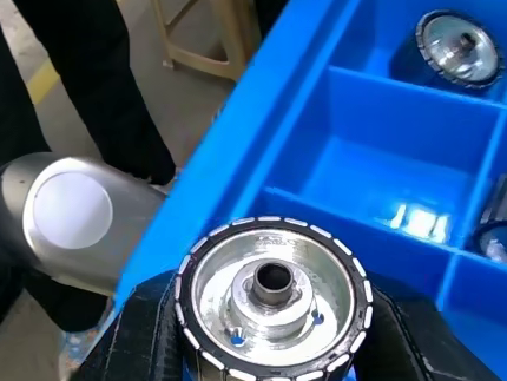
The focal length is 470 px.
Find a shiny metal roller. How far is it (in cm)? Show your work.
Location: (450, 50)
Endpoints: (402, 44), (501, 55)
Apparent size = √((501 − 402)² + (55 − 44)²) = 100 px
True size ≈ 3.2 cm
Depth = focal length × true size ÷ apparent size = 470 × 3.2 ÷ 100 = 15.0 cm
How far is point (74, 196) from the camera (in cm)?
31.8
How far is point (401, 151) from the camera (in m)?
0.165
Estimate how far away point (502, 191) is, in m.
0.133
